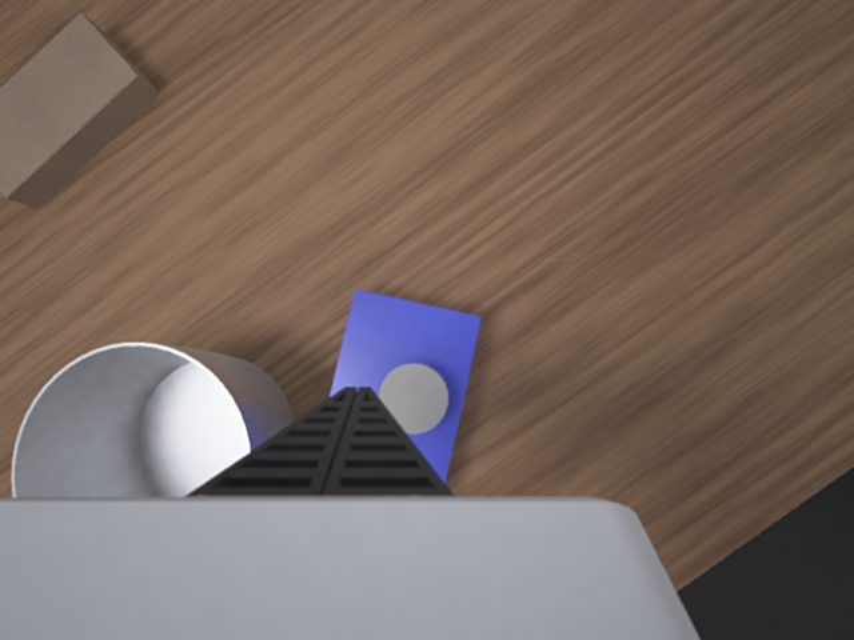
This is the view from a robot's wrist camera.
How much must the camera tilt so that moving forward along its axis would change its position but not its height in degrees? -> 84
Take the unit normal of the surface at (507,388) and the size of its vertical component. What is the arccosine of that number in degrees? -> 0
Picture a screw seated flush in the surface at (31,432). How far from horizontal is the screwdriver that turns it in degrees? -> 3
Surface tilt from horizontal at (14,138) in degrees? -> 0
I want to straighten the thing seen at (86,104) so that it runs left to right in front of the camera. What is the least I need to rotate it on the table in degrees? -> 42
